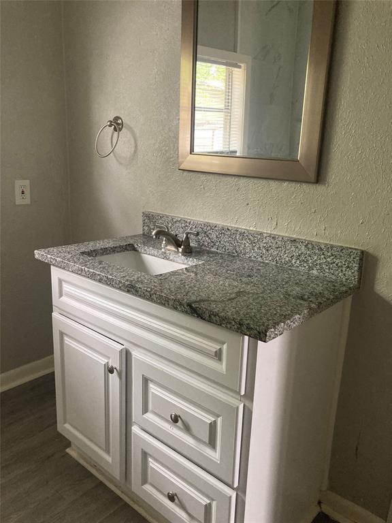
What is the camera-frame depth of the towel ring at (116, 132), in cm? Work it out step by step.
Edge pixels: (116, 116), (100, 158)
Physical size across the line of sight ≈ 20.6 cm
Apparent size = √((116 - 100)² + (158 - 116)²) = 45 px
Focal length ≈ 460 px
Depth = focal length · physical size / apparent size = 460 · 20.6 / 45 = 210.6 cm
